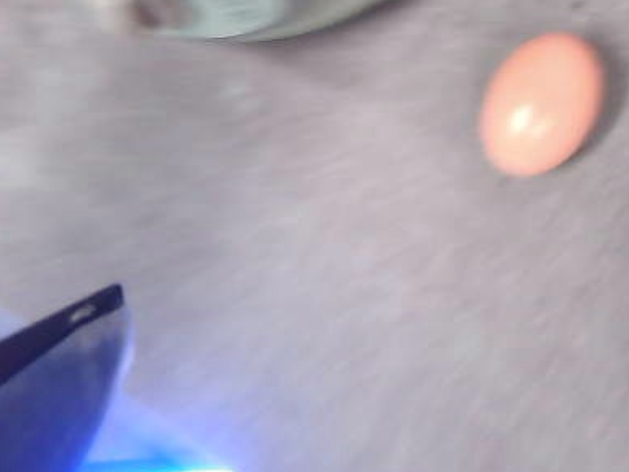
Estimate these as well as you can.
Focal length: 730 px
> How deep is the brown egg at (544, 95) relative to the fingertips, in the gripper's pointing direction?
0.160 m.
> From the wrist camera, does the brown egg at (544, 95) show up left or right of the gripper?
For the brown egg at (544, 95), it's right.
